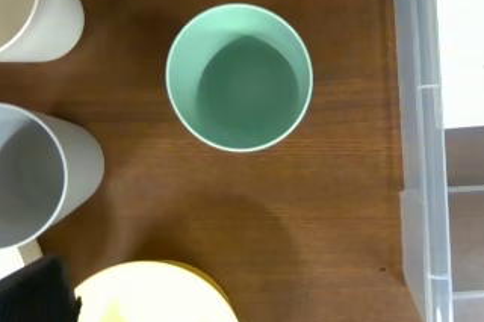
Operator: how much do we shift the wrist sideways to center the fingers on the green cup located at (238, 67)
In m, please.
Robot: left by 0.05
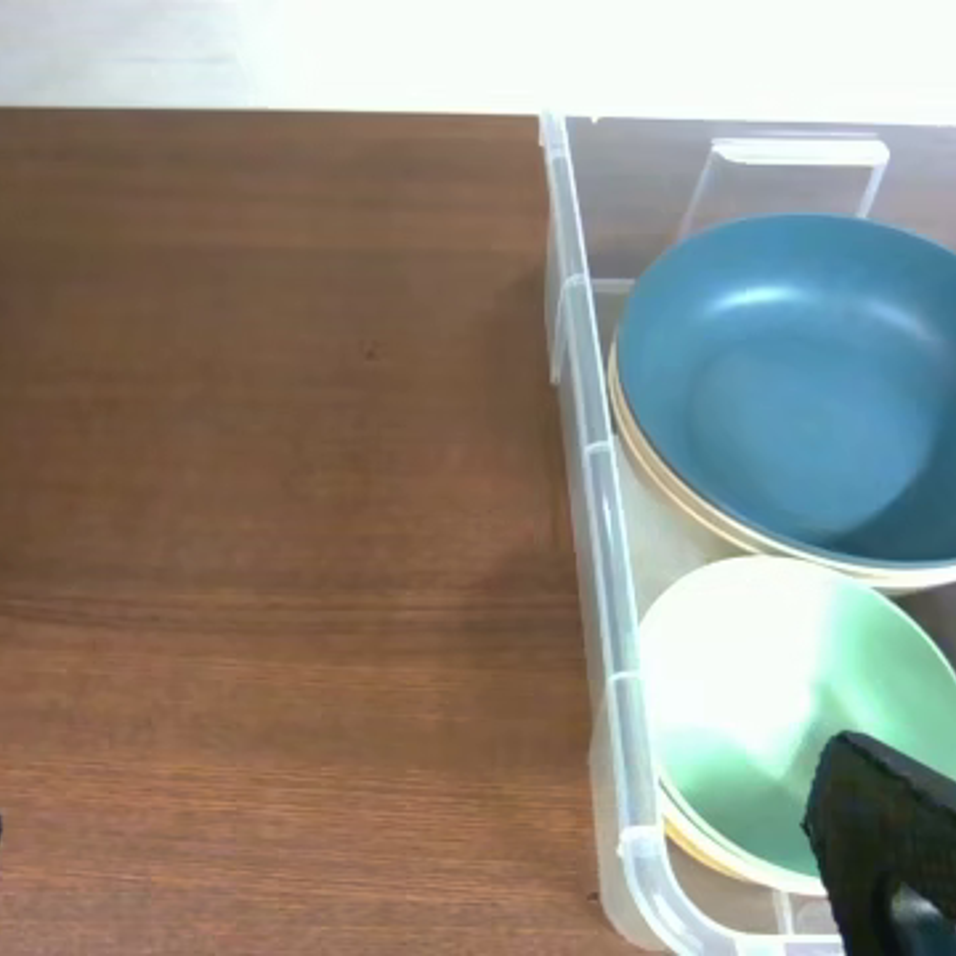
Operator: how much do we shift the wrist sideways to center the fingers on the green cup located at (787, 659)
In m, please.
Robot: right by 0.16
